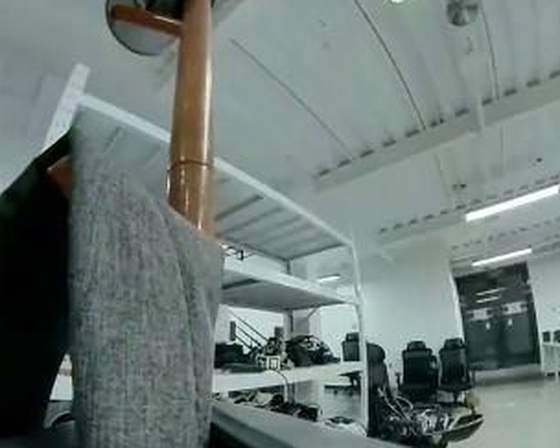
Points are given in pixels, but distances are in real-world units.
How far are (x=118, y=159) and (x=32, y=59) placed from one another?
1.110 meters

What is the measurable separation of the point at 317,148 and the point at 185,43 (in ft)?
8.671

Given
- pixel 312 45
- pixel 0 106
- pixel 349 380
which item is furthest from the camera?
pixel 349 380

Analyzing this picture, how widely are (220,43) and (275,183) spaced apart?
1.848m

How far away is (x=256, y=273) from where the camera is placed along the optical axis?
1.124 metres

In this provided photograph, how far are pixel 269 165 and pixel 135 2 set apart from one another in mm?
2707

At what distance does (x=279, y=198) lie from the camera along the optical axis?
143.4cm

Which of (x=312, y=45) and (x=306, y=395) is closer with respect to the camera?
(x=312, y=45)

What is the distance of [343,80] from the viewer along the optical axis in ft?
6.814

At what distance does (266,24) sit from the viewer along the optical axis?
5.255ft

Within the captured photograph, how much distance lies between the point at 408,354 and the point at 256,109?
14.900 ft

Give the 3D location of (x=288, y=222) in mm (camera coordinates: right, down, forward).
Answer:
(51, -11, 1716)

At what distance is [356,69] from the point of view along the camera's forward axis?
2.000 metres

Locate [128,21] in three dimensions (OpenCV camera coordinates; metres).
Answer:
(-0.146, -0.232, 0.244)

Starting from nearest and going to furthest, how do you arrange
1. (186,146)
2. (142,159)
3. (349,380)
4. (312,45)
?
(186,146) → (142,159) → (312,45) → (349,380)

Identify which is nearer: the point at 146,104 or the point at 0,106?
the point at 146,104

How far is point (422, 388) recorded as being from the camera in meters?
4.042

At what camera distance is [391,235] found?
15.052 feet

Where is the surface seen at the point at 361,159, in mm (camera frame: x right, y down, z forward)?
(843, -650, 2958)

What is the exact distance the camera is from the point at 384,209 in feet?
12.728

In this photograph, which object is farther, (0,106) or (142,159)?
(0,106)

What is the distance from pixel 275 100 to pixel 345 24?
749 millimetres

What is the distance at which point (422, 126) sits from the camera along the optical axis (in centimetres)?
258.0
